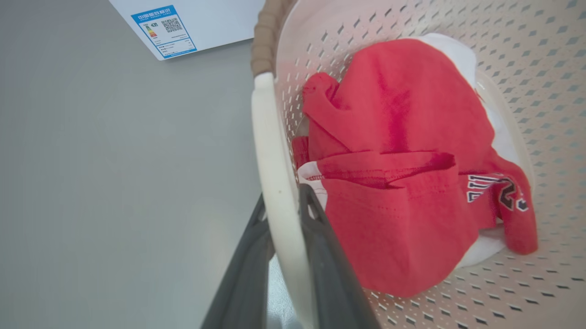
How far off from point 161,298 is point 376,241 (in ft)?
1.416

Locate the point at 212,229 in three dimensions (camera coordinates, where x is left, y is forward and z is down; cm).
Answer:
(14.8, 41.8, 13.6)

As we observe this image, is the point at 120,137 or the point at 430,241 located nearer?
the point at 430,241

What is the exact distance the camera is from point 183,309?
0.391 m

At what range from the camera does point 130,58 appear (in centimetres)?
47.2

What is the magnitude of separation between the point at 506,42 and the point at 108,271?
65.6 cm

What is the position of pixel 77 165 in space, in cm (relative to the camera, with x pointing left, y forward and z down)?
(42.9, 43.0, 1.6)

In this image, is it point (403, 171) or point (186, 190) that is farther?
point (186, 190)

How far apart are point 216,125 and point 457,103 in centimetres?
39.9

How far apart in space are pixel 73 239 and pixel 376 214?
0.552 meters

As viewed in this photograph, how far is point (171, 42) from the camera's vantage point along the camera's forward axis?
0.408 meters

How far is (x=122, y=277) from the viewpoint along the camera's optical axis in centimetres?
39.6

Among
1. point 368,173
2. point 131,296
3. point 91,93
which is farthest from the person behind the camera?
point 91,93

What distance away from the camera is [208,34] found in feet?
1.349

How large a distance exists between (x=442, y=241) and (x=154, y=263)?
0.459 metres

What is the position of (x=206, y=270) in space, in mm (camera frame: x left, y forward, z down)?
(156, 405, 208)

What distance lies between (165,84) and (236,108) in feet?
0.526

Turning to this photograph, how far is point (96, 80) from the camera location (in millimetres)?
462

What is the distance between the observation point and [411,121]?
0.164m

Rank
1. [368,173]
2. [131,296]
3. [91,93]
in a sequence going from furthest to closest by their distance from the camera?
1. [91,93]
2. [131,296]
3. [368,173]

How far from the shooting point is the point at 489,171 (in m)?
0.181

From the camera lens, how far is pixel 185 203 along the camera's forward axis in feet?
1.393

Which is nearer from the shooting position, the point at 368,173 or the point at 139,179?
the point at 368,173
